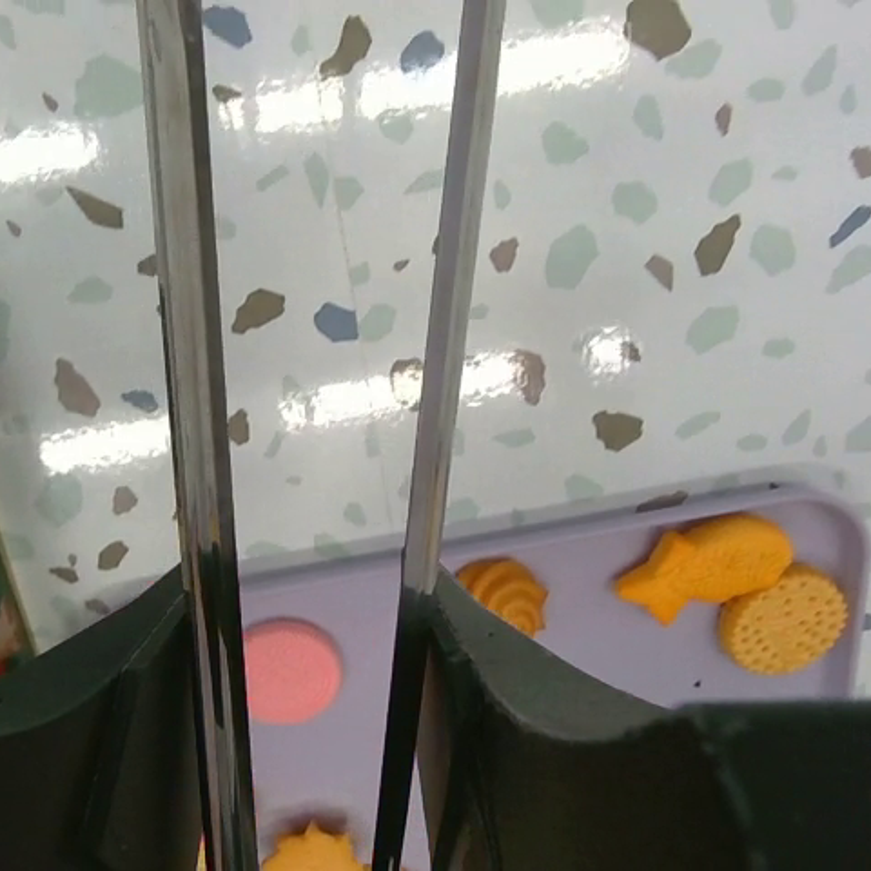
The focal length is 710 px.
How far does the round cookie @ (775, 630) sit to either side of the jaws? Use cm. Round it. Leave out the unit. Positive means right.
+17
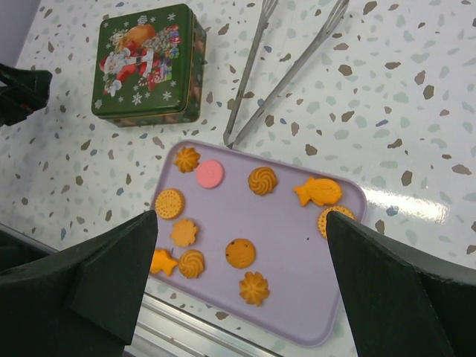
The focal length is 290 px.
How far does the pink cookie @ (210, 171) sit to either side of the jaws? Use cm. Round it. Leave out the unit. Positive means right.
-5
